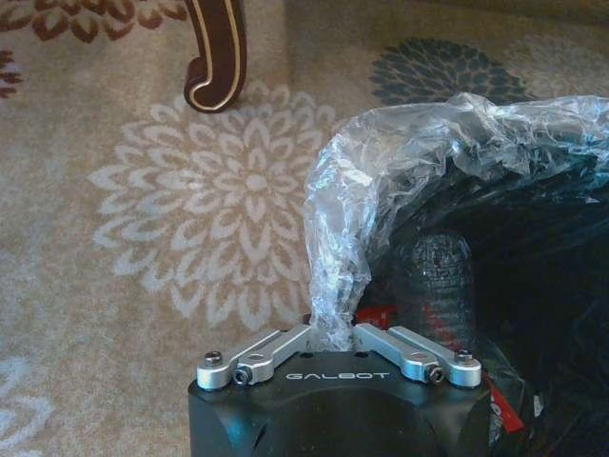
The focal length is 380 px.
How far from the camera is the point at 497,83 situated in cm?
81.4

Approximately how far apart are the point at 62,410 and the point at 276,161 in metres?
0.423

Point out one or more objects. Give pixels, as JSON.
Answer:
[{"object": "translucent bag", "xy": [400, 181]}]

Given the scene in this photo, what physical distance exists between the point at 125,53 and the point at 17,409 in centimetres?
57.0

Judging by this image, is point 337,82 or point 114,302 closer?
point 114,302

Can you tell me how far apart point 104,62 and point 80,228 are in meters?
0.330

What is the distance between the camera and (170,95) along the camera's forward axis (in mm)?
631

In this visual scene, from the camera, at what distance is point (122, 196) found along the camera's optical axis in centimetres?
52.3

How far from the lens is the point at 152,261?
48.7 centimetres

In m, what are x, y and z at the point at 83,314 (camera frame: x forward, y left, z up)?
(0.439, 0.261, -0.094)

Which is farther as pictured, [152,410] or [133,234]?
[133,234]

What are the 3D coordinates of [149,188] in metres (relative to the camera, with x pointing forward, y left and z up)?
(0.539, 0.224, 0.067)

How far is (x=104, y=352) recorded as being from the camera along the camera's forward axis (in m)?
0.424

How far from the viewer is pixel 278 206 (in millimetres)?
564

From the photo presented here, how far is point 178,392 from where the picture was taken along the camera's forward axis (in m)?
0.418

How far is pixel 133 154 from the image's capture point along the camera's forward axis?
56.1cm

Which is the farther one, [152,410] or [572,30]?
[572,30]

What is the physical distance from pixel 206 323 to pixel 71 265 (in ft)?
0.602
